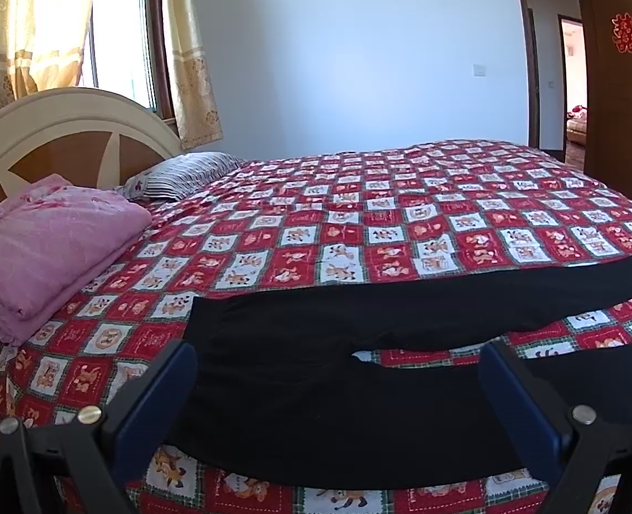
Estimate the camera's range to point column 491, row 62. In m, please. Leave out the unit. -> 1.970
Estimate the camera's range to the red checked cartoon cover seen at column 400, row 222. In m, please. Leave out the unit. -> 0.771
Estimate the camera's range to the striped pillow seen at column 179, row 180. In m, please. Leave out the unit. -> 1.249
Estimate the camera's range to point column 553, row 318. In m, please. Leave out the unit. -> 0.383
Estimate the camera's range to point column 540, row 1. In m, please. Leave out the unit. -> 2.582
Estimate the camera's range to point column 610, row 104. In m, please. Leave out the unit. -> 1.763
